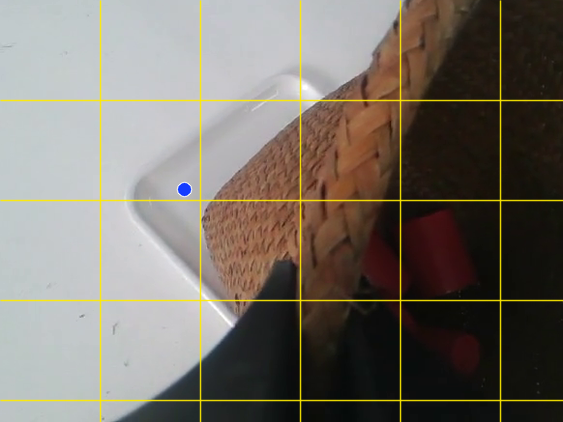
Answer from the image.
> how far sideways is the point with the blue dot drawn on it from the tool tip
93 millimetres to the left
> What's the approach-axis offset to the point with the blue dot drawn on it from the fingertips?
234 millimetres
